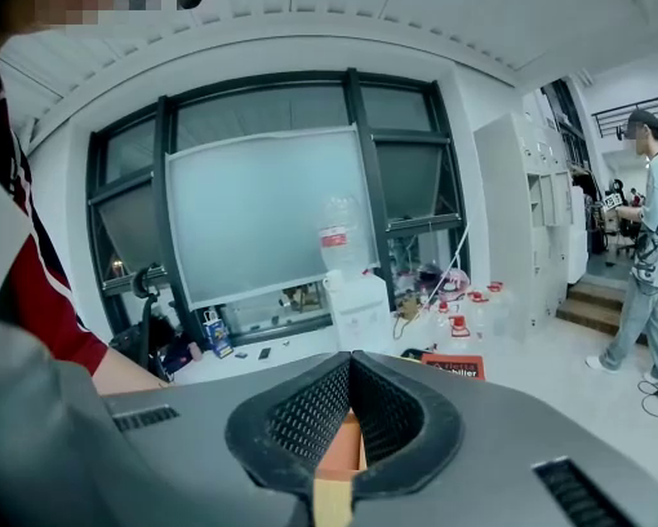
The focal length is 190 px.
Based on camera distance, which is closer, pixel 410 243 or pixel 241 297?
pixel 241 297

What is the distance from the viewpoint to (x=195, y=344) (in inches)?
52.65

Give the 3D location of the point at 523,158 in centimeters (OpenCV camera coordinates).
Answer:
(132.2, -73.5, 84.8)

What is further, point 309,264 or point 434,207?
point 434,207

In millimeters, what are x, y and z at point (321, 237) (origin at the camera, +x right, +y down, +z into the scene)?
(-39, -140, 1030)

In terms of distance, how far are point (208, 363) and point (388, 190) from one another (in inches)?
80.58

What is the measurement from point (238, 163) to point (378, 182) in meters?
1.101

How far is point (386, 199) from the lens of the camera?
1.669 m

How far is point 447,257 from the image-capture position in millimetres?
1874

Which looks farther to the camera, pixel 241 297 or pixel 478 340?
pixel 241 297

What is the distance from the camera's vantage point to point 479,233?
142.4cm

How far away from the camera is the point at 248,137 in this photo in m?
1.329

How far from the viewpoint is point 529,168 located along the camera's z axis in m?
0.863

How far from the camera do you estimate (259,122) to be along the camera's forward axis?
54.64 inches

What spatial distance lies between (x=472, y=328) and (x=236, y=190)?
1991 millimetres

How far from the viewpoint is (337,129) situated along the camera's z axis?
4.626ft

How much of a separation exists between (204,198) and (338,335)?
4.499ft

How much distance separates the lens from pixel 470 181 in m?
1.386

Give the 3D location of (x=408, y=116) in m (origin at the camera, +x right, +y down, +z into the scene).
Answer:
(0.751, -1.471, 1.551)

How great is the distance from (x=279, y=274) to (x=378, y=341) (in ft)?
2.935

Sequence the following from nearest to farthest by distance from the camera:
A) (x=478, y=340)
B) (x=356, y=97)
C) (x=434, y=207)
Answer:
(x=478, y=340) < (x=356, y=97) < (x=434, y=207)

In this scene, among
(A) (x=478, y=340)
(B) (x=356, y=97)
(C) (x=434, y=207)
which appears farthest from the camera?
(C) (x=434, y=207)

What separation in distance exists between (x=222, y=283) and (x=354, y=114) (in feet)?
5.689
